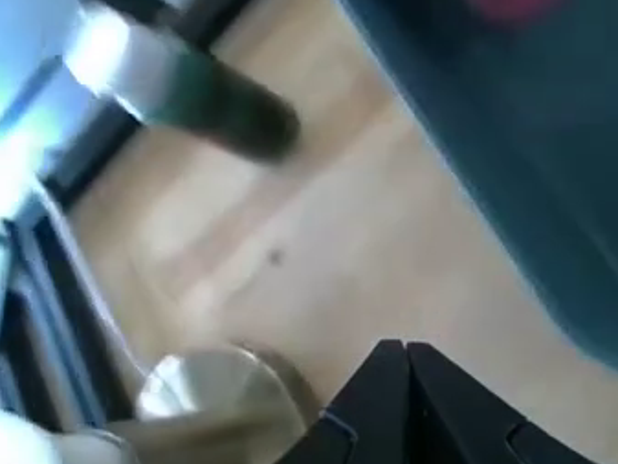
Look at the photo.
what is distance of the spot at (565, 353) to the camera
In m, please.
0.206
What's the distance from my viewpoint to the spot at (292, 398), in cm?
24.8
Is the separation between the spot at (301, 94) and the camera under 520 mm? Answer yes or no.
yes
